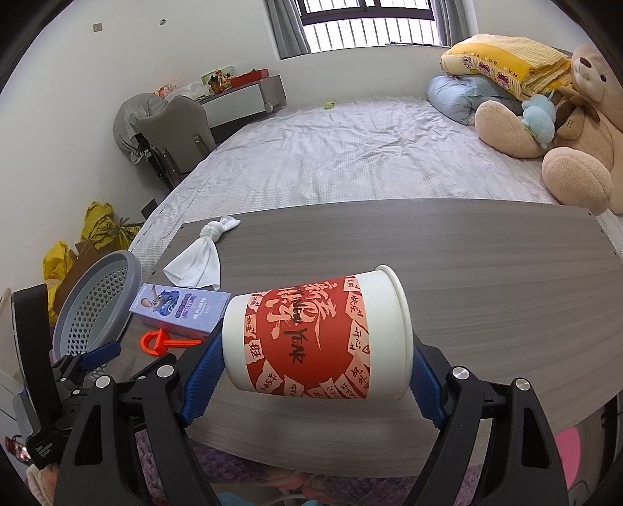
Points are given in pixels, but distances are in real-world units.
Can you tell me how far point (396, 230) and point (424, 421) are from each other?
0.20m

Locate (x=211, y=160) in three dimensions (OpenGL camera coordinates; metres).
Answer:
(-0.447, 0.464, -0.922)

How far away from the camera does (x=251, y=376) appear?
0.313ft

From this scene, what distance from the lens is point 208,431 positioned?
156 mm

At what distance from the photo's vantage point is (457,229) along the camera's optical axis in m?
0.25

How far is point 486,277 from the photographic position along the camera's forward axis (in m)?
0.20

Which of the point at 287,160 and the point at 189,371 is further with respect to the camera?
the point at 287,160

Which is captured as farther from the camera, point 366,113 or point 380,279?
point 366,113

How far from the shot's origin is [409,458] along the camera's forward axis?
0.12 metres

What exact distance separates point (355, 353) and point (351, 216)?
236 mm

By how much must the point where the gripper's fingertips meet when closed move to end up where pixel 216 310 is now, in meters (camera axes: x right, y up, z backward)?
(-0.088, -0.004, -0.075)

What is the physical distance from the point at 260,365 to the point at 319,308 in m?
0.04

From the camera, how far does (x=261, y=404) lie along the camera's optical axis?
6.62 inches

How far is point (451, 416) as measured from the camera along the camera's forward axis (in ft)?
0.17

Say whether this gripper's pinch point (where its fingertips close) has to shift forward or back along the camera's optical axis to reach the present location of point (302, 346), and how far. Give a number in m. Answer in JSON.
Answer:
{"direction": "back", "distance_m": 0.038}

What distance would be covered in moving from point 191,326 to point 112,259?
0.34 m

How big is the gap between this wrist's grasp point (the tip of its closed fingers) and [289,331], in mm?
38

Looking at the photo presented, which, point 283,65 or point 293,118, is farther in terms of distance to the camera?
point 283,65

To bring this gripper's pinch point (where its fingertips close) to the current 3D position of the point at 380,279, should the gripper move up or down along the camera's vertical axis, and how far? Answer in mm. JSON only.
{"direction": "up", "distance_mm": 30}

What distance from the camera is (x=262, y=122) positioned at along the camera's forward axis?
1.22 meters

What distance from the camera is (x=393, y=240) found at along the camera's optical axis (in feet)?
0.85

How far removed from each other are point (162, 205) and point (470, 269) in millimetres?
947

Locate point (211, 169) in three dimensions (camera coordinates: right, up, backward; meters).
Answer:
(-0.399, 0.383, -0.836)

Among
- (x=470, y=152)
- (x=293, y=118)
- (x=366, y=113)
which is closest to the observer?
(x=470, y=152)

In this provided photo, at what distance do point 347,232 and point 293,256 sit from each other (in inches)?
2.76

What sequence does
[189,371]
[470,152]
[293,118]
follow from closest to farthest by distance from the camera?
[189,371]
[470,152]
[293,118]

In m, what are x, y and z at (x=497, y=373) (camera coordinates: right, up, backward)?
(0.150, -0.088, -0.136)
